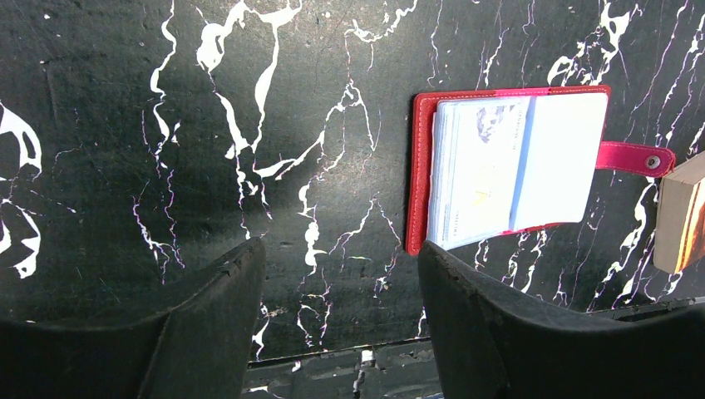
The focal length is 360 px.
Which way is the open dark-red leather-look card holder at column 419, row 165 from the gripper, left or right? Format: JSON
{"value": "right"}
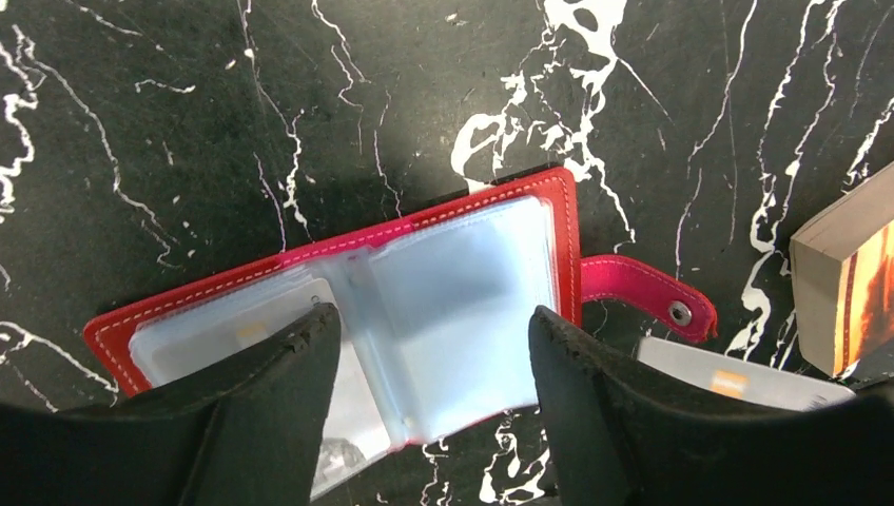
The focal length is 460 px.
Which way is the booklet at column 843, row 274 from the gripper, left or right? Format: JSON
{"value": "right"}
